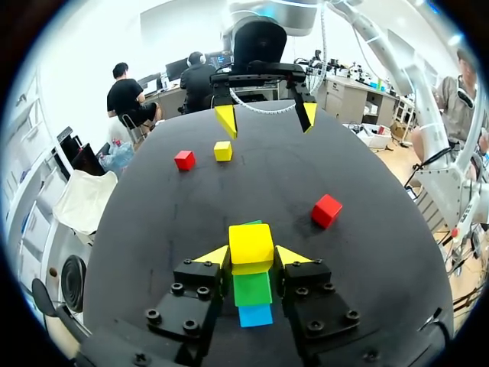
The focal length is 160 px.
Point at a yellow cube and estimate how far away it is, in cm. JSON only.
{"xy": [223, 149], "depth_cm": 31.2}
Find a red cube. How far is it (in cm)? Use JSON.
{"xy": [326, 209], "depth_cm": 19.4}
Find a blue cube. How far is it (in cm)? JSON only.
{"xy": [257, 315], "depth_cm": 11.6}
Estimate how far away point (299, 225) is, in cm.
21.7
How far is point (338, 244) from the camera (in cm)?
18.8
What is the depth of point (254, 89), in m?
2.213
